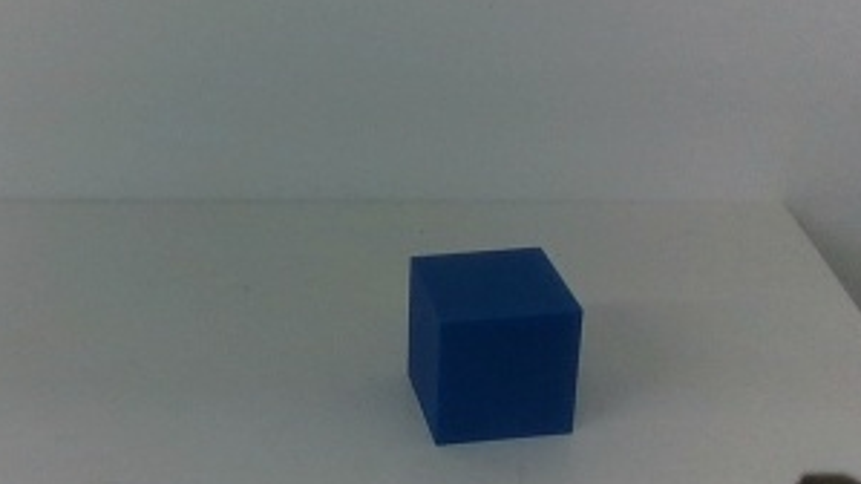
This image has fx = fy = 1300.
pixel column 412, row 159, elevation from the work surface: 2.5cm.
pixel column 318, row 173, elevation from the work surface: 1.8cm.
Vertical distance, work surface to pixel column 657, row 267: 0.0cm.
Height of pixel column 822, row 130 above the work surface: 4.0cm.
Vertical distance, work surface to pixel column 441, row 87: 6.2cm.
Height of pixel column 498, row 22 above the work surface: 9.4cm.
